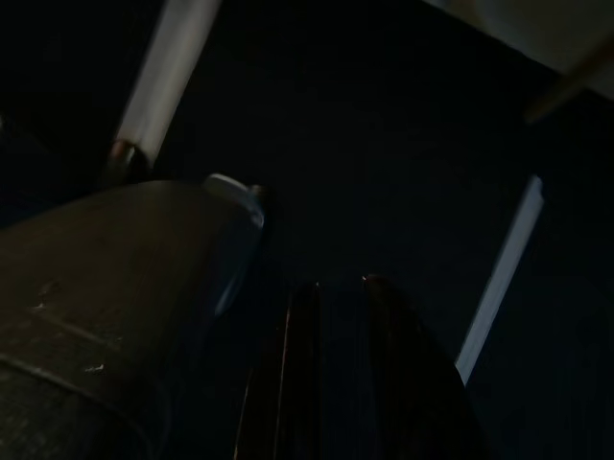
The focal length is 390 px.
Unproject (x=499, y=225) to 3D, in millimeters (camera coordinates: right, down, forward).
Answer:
(351, 1, 700)

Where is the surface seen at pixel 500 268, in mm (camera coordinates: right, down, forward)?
(355, 79, 703)

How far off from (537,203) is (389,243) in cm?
28.8

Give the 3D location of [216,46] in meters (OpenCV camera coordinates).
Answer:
(-0.148, -0.297, 0.641)

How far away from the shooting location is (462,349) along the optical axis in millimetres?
695

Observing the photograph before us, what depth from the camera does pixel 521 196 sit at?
70.5cm

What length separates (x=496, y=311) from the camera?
2.293 feet

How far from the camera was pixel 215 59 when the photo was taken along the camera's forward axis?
0.644 meters

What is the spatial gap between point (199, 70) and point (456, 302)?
60.0 centimetres

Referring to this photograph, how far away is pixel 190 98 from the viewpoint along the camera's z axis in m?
0.638

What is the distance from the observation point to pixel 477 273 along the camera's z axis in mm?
701

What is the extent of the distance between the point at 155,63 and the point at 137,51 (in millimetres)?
38

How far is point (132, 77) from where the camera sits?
625 mm

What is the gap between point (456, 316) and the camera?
2.291ft

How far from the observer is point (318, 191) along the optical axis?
0.670 metres
